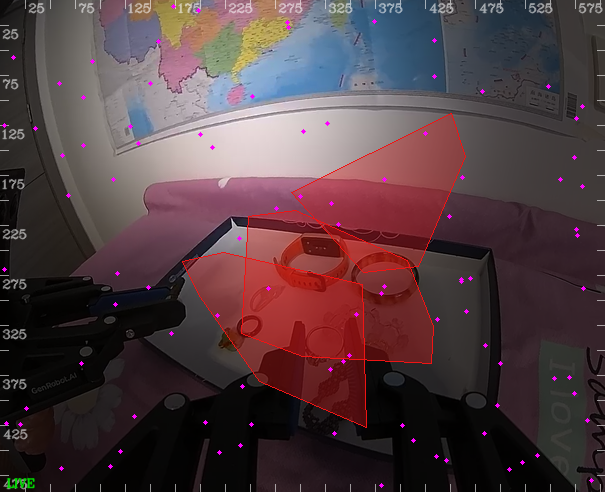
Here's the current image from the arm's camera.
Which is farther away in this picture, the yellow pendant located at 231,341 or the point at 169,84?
the point at 169,84
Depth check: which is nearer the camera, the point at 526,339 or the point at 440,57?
the point at 526,339
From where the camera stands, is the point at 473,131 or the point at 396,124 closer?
the point at 473,131
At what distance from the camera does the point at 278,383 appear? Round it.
8 cm
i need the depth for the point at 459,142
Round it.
24 cm
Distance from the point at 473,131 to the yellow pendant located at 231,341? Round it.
31 cm
